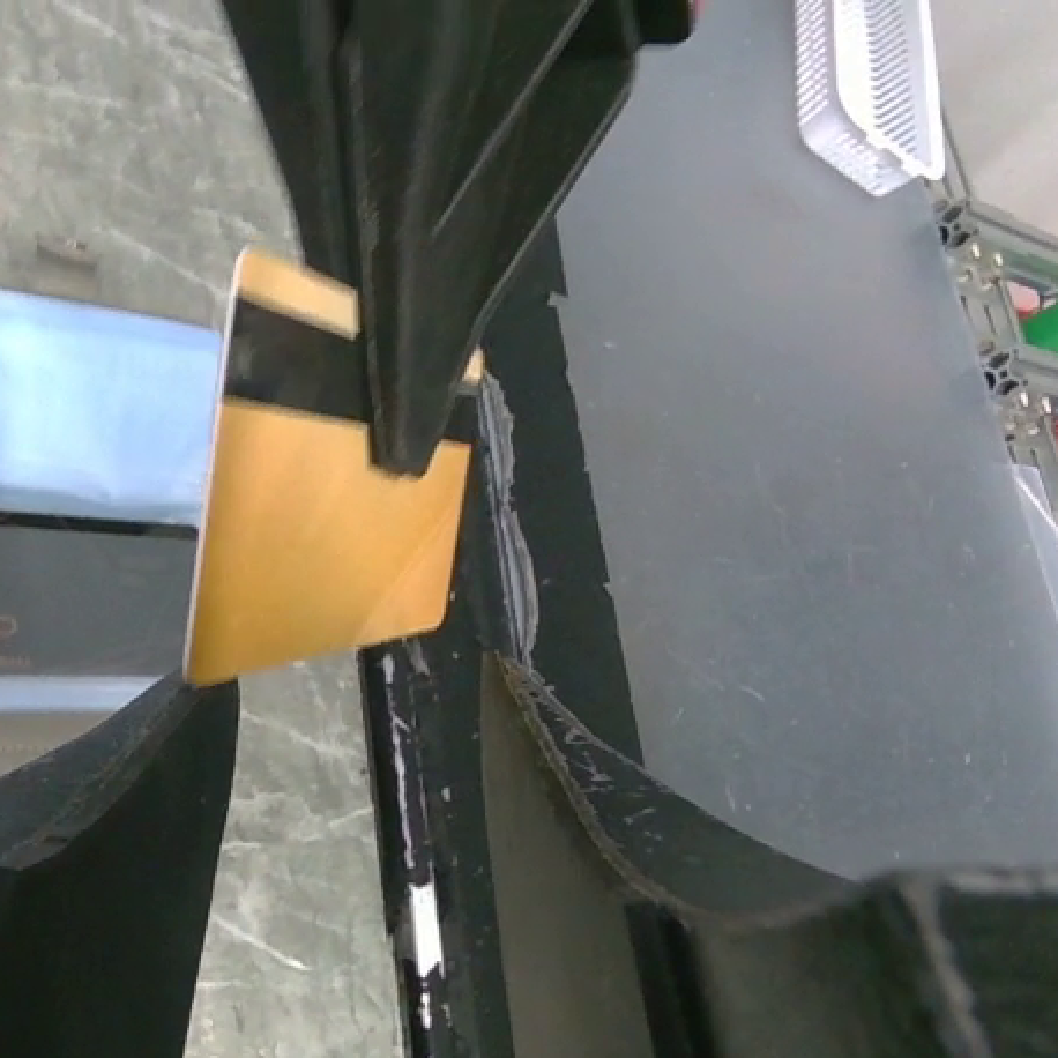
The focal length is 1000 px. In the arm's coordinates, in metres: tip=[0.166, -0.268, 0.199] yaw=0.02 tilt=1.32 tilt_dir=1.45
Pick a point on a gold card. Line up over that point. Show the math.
Gold card: at (322, 544)
Spot straight below the gripper: (88, 828)
Offset right in the image ≈ -0.011 m (measured parallel to the ground, though from here the point appears right of the landing spot)
Offset up in the image ≈ 0.016 m
Image right, in the arm's axes = (cos(yaw), sin(yaw)) = (cos(0.02), sin(0.02)) = (1.000, 0.020)
Image up, in the arm's axes = (-sin(yaw), cos(yaw)) = (-0.020, 1.000)
Move = offset right × image right + offset up × image up = -0.011 × (1.000, 0.020) + 0.016 × (-0.020, 1.000) = (-0.011, 0.016) m
New position = tip + move = (0.166, -0.268) + (-0.011, 0.016) = (0.155, -0.252) m
Distance to move = √((-0.011)² + 0.016²) = 0.019 m
Lined up already (within 0.02 m)? 0.019 < 0.02, so yes
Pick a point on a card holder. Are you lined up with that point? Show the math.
Card holder: at (45, 393)
Spot straight below the gripper: (88, 828)
Offset right in the image ≈ -0.035 m
Offset up in the image ≈ 0.131 m
Image right, in the arm's axes = (cos(yaw), sin(yaw)) = (cos(0.02), sin(0.02)) = (1.000, 0.020)
Image up, in the arm's axes = (-sin(yaw), cos(yaw)) = (-0.020, 1.000)
Move = offset right × image right + offset up × image up = -0.035 × (1.000, 0.020) + 0.131 × (-0.020, 1.000) = (-0.038, 0.130) m
New position = tip + move = (0.166, -0.268) + (-0.038, 0.130) = (0.128, -0.138) m
Distance to move = √((-0.038)² + 0.130²) = 0.135 m
Lined up (within 0.02 m)? 0.135 ≥ 0.02, so no
